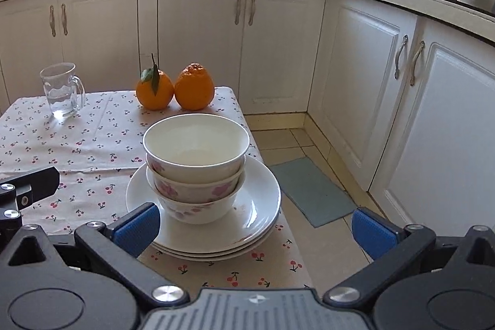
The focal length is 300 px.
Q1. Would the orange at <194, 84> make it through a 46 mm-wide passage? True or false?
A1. False

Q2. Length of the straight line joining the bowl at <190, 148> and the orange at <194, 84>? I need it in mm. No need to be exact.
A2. ~261 mm

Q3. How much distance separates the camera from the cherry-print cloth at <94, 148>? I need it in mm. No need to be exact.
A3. ~452 mm

